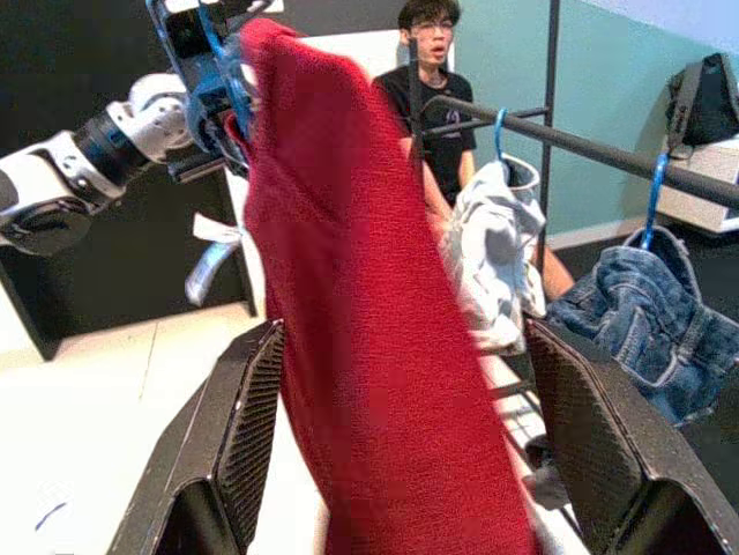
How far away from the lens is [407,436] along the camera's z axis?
8.3cm

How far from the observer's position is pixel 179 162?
358 millimetres

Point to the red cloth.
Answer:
[346,289]

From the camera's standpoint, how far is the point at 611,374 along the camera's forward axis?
0.271ft

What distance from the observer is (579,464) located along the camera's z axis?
0.266 ft

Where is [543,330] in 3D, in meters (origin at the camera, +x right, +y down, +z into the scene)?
(0.035, 0.012, 0.095)

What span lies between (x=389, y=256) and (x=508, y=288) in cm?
63.9

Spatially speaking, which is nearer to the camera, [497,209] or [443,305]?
[443,305]

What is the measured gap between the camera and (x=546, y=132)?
21.77 inches

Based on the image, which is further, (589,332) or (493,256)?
(493,256)

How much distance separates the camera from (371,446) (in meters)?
0.087

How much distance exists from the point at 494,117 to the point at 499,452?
25.70 inches

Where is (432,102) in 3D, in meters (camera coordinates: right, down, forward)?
(0.106, -0.296, 0.812)

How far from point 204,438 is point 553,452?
0.213ft

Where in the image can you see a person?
(434, 82)

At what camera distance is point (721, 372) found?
41.1cm

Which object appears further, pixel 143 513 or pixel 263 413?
pixel 263 413

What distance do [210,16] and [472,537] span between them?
0.318 meters

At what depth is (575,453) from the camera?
8.2 centimetres
